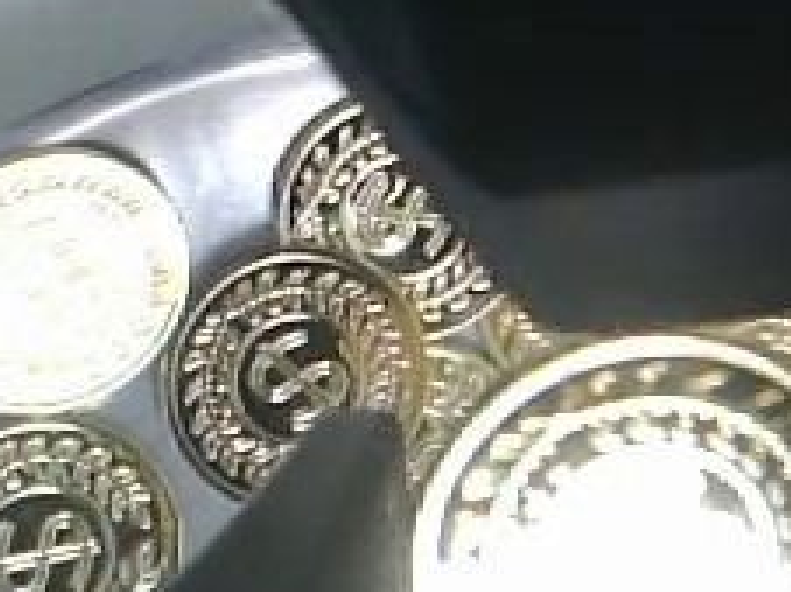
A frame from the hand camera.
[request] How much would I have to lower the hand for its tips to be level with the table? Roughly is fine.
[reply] 12 centimetres.
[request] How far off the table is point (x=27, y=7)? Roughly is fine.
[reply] 0 centimetres.
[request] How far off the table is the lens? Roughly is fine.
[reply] 24 centimetres.
